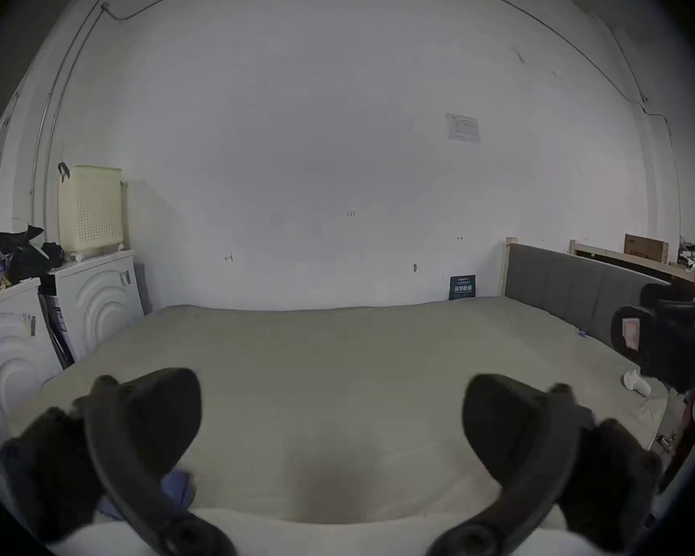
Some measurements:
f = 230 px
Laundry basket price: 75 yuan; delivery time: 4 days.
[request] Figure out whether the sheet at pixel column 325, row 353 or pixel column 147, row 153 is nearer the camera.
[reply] The sheet at pixel column 325, row 353.
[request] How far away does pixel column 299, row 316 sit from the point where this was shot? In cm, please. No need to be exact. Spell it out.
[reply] One hundred six centimetres.
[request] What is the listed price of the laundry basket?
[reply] 75 yuan
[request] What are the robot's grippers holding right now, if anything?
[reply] Nothing that I can see
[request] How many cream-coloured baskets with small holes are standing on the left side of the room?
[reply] There is one cream-coloured basket.
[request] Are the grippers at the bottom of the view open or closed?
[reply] They look open, with nothing pinched between their dark jaws.
